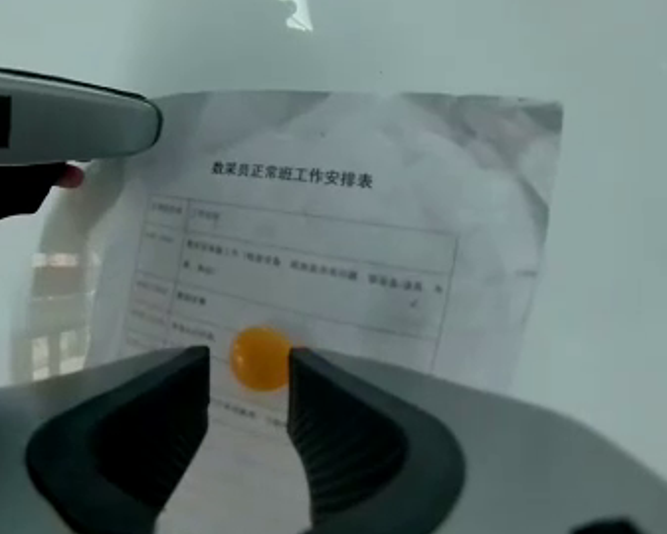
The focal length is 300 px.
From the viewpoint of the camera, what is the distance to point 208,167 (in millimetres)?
137

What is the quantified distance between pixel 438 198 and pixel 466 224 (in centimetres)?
1.6

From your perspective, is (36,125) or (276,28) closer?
(36,125)

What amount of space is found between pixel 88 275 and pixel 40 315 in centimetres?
6.4

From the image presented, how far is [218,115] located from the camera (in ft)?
0.442

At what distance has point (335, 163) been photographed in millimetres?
134

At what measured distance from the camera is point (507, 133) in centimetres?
13.1

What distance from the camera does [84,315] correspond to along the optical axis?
14.6 cm

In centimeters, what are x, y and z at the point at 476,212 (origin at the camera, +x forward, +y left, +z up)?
(13.3, -6.4, 2.2)

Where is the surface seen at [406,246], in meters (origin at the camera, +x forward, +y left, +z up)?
(0.136, -0.032, 0.009)

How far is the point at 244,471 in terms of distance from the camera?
147 millimetres

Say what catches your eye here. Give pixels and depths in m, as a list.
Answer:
- paper [355, 222]: 0.136 m
- orange magnet [262, 360]: 0.134 m

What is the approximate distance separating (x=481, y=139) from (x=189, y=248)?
0.498 feet

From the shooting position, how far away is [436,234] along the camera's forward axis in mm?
134

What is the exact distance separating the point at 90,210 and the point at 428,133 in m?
0.197

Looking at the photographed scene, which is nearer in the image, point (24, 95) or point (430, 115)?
point (24, 95)

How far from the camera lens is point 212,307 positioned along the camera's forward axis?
0.464 ft
